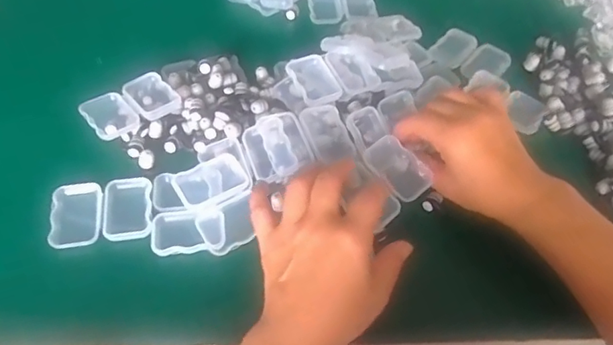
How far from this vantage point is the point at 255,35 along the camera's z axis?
0.61 metres

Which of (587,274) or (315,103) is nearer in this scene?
(587,274)

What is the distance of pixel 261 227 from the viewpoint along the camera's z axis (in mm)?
371

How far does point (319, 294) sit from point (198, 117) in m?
0.22

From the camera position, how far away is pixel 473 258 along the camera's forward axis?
431 mm

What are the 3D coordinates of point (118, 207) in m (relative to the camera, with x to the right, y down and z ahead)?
(-0.152, 0.028, 0.427)

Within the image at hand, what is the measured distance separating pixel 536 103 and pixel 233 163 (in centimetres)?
30.7

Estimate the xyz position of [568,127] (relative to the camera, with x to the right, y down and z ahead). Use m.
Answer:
(0.252, -0.043, 0.507)

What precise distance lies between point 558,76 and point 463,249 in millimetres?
236

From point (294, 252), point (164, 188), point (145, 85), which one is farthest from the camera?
point (145, 85)

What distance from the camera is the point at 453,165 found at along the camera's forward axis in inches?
15.91

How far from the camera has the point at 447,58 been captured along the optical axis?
58.6 cm

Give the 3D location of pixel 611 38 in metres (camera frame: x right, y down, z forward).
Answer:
(0.347, -0.152, 0.601)

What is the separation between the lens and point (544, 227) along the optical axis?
1.206ft

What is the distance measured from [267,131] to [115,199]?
0.445 feet

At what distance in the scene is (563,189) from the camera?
0.38 m

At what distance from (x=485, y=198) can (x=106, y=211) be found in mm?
295

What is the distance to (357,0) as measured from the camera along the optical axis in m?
0.62

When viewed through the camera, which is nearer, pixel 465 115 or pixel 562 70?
pixel 465 115

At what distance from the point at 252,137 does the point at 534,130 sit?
10.46 inches

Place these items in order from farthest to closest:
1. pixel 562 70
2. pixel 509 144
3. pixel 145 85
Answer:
pixel 562 70
pixel 145 85
pixel 509 144

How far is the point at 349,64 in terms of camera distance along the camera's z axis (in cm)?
53.1

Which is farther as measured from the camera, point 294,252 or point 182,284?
point 182,284
